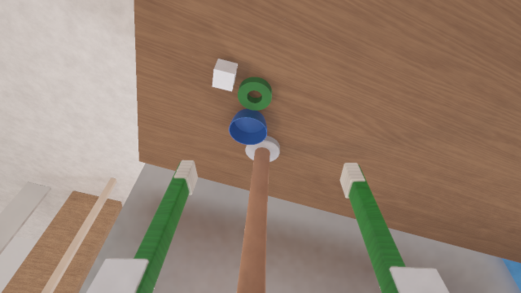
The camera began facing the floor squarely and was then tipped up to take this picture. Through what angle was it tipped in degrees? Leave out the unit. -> 48
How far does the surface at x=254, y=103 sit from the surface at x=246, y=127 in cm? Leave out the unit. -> 9.0
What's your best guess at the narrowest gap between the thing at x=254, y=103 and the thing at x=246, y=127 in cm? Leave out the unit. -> 0.8
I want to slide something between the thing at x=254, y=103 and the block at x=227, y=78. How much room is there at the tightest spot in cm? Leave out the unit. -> 1.3
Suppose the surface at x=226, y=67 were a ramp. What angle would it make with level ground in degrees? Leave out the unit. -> 89
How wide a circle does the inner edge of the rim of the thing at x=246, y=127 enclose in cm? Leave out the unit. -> 8.5
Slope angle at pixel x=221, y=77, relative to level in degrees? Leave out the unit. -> 0
